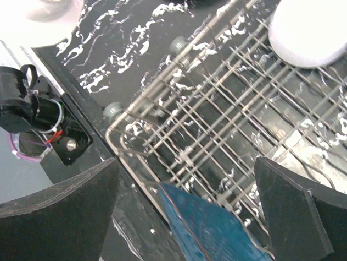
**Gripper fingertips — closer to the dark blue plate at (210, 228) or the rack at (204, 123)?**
The dark blue plate is the nearer one.

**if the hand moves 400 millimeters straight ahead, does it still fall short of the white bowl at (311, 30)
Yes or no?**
no

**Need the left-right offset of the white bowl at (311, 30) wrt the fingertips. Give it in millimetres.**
Around 150 millimeters to the right.

